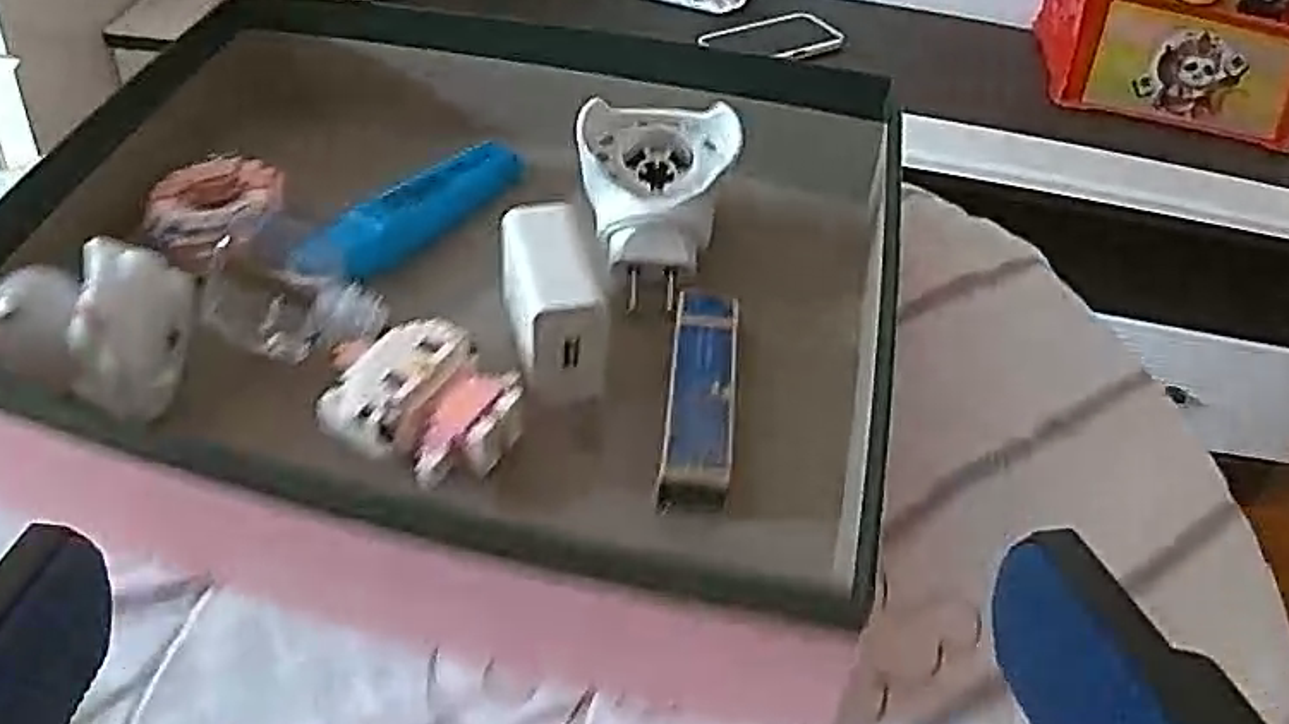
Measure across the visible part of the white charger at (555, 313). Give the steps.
Real size ≈ 6.3 cm
Opposite edges: (551, 203), (560, 405)
Size in the image = sqrt((560 - 551)^2 + (405 - 203)^2) = 202 px
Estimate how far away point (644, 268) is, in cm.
35.5
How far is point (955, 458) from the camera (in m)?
0.302
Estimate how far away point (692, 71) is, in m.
0.401
